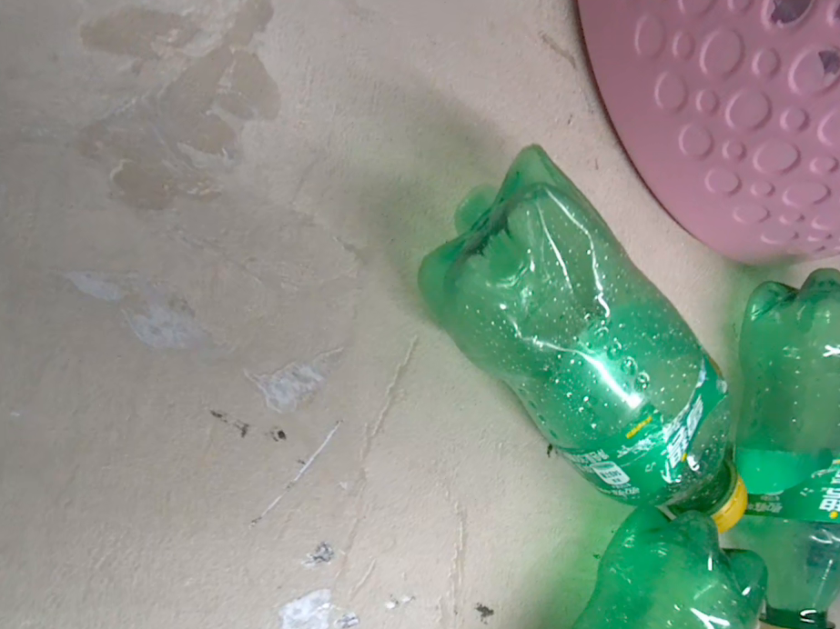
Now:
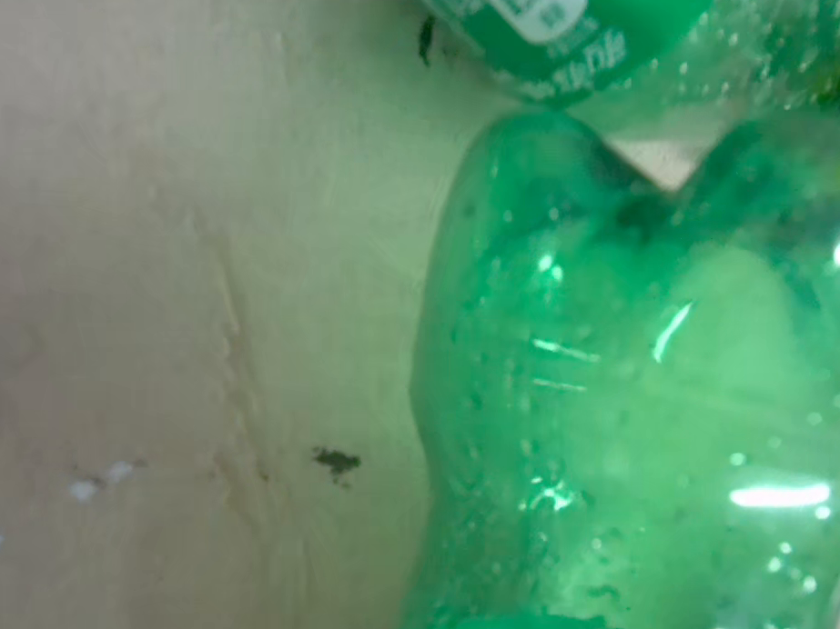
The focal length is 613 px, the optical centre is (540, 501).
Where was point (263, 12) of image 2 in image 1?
[500, 435]
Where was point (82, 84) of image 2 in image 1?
[437, 454]
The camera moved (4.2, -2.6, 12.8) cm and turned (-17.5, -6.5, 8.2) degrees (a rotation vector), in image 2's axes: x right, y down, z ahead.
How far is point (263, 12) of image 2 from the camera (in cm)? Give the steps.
In image 1: (500, 435)
Lens distortion: small, but non-square pixels can throw off triangulation
Estimated depth ≈ 8.9 cm
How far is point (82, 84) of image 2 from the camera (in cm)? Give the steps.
In image 1: (437, 454)
Lens distortion: small, but non-square pixels can throw off triangulation
Estimated depth ≈ 8.2 cm
